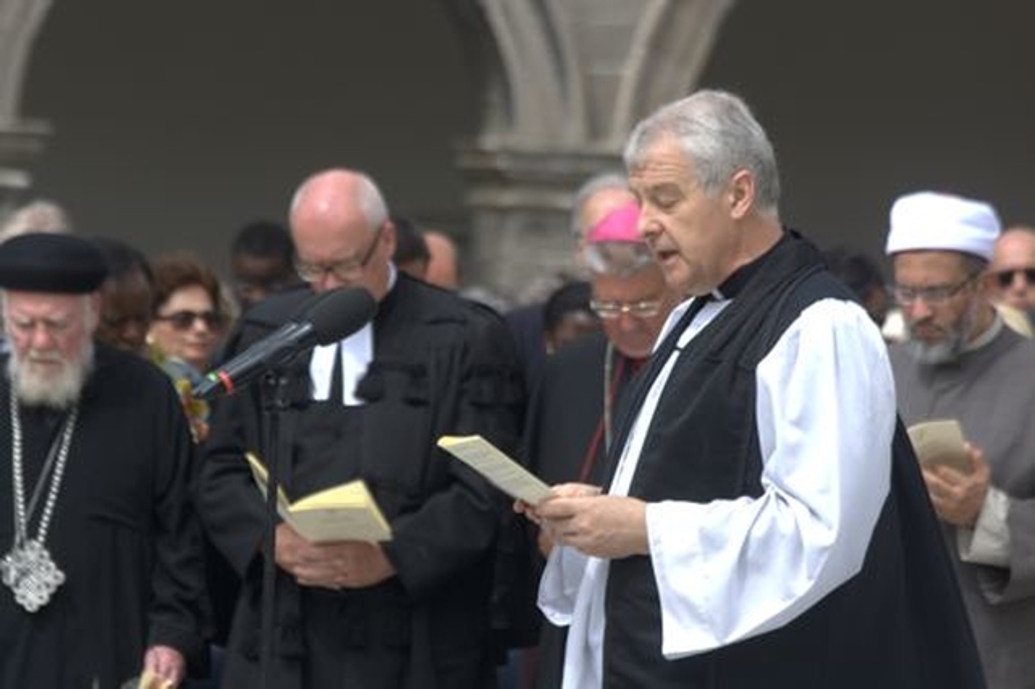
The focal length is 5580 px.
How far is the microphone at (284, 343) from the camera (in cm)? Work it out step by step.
Opposite edges: (195, 386), (376, 301)
True span across the view ≈ 39.3 cm
Apparent span = √((376 − 195)² + (386 − 301)²) = 200 px
Distance = focal length × true span ÷ apparent span = 5580 × 39.3 ÷ 200 = 1096.5 cm
